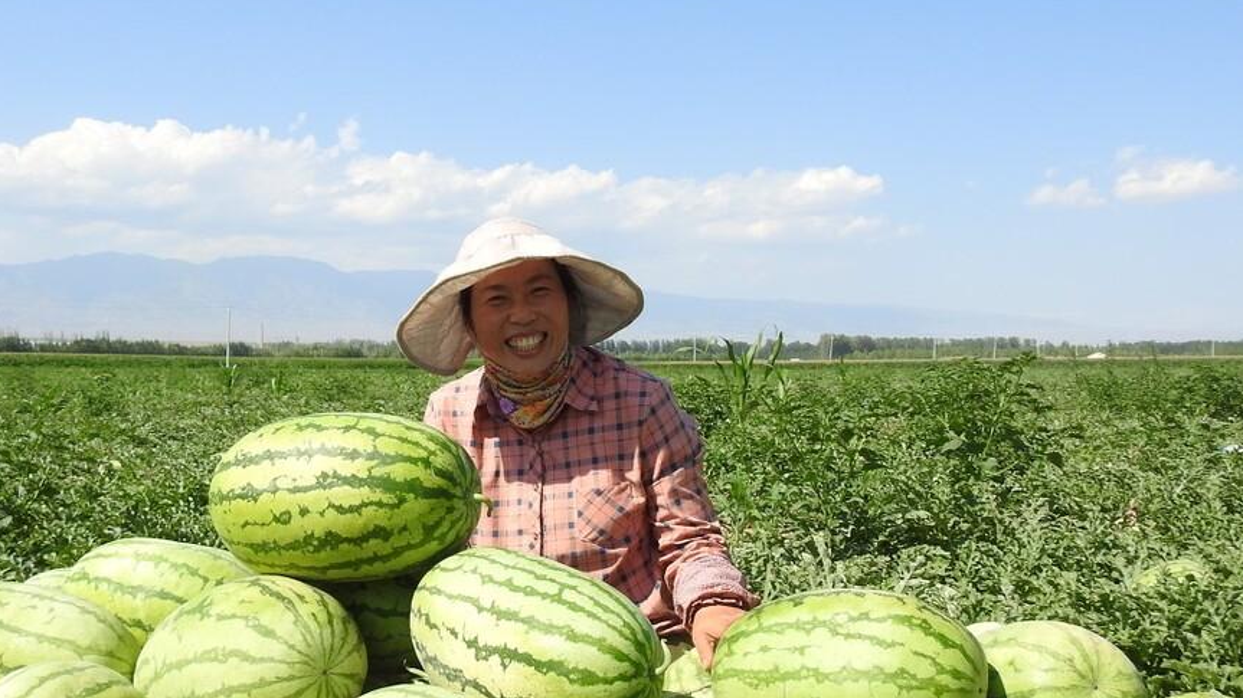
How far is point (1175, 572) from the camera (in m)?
4.430
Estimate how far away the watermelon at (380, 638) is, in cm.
245.7
